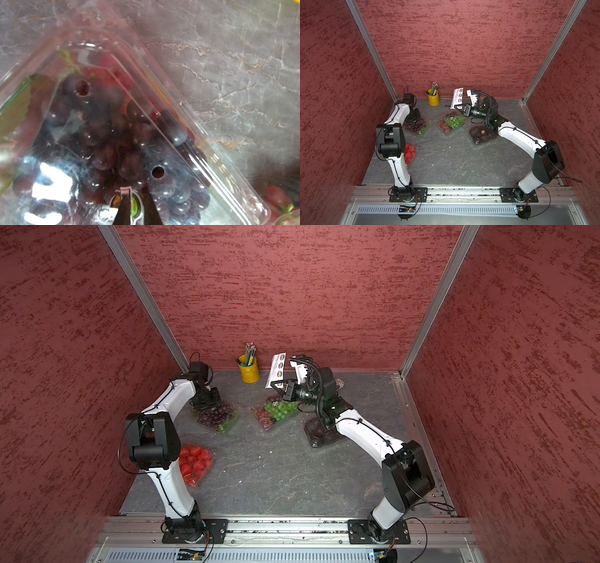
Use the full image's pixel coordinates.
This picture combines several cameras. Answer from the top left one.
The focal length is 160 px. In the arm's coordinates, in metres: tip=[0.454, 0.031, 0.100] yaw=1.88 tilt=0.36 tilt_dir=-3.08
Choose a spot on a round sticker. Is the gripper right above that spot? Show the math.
Round sticker: pixel (135, 205)
Where the gripper would land: (137, 202)
Error right in the image ≈ -0.002 m
Error up in the image ≈ -0.002 m
Image right, in the arm's axes = (cos(yaw), sin(yaw)) = (cos(1.88), sin(1.88)) = (-0.304, 0.953)
Image up, in the arm's axes = (-sin(yaw), cos(yaw)) = (-0.953, -0.304)
Move = error right × image right + error up × image up = -0.002 × (-0.304, 0.953) + (-0.002) × (-0.953, -0.304) = (0.003, -0.001) m
Goal = tip + move = (0.454, 0.031) + (0.003, -0.001) = (0.457, 0.030) m
Length of the move = √(0.003² + (-0.001)²) = 0.003 m
Lined up (within 0.02 m)? 0.003 < 0.02, so yes
